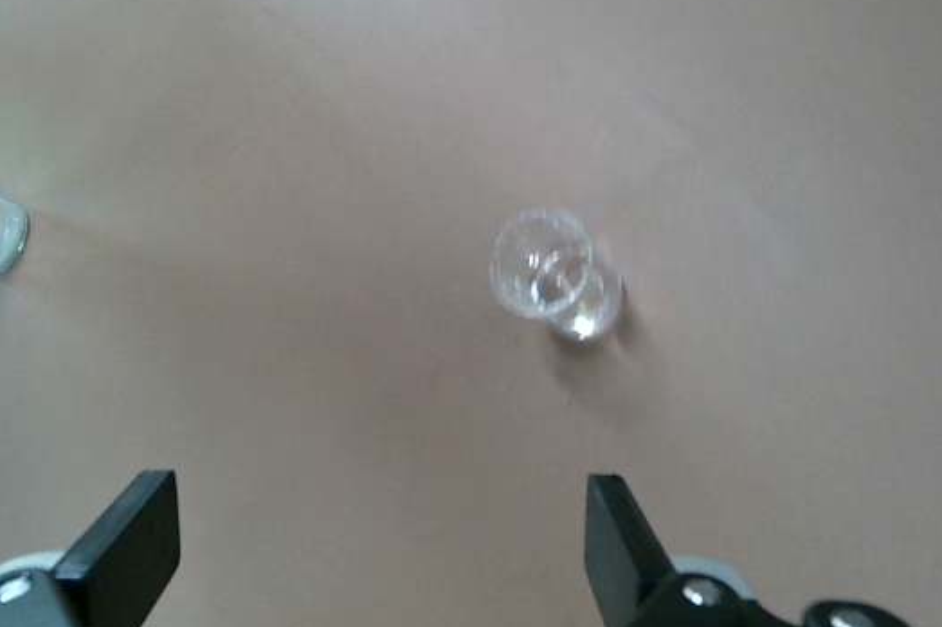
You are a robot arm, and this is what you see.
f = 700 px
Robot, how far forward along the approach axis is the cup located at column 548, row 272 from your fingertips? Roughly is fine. 20 cm
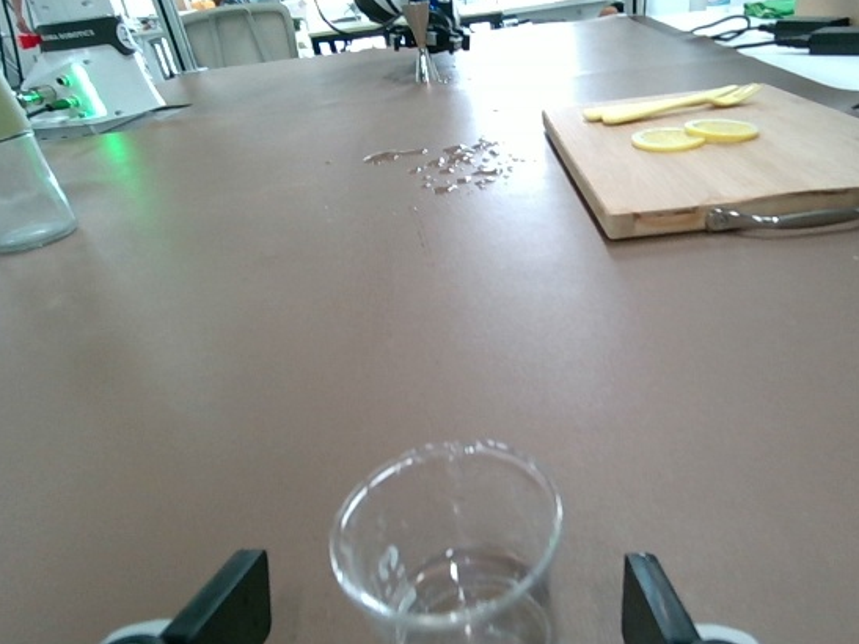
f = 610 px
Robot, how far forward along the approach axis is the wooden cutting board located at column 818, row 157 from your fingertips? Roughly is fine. 27 cm
